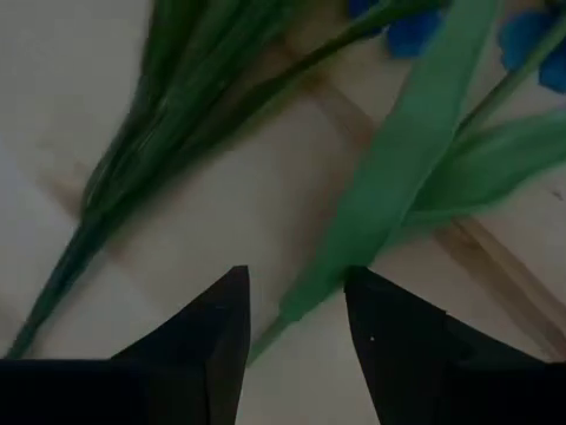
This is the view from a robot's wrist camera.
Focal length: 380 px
Where along the depth axis is the spot at pixel (x=32, y=346), counting from the camera in centimeters? Return JSON.
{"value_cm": 13.2}

distance the spot at pixel (x=476, y=108) and the spot at pixel (x=564, y=196)
[centimeters] Return JSON.
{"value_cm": 3.7}

Compute the depth of the spot at pixel (x=397, y=342) in camera coordinates. [centimeters] Return JSON.
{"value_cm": 7.3}

